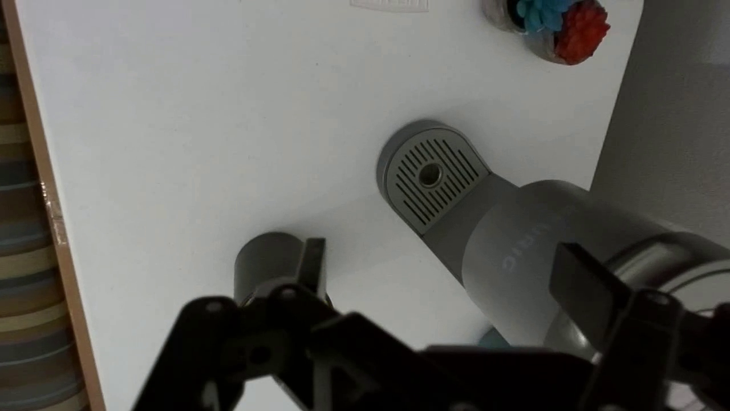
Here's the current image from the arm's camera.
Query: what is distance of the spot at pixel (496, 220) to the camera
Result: 283 mm.
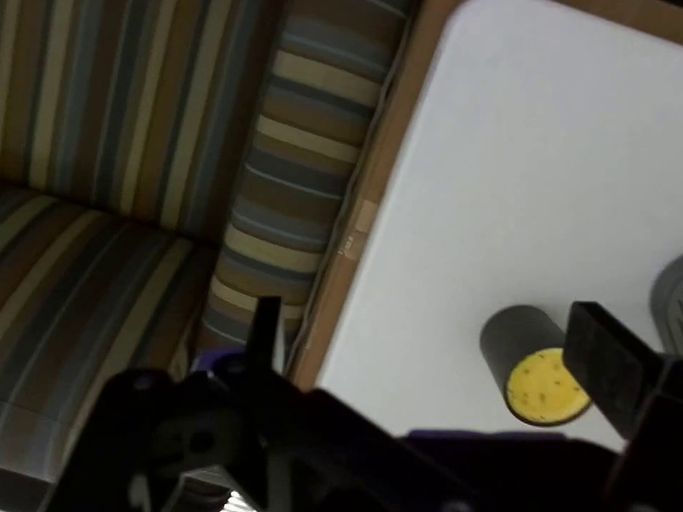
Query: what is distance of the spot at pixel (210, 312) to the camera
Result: 676 mm.
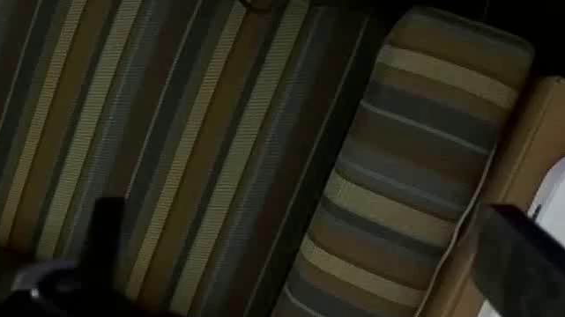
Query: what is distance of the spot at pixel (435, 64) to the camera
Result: 631 mm.
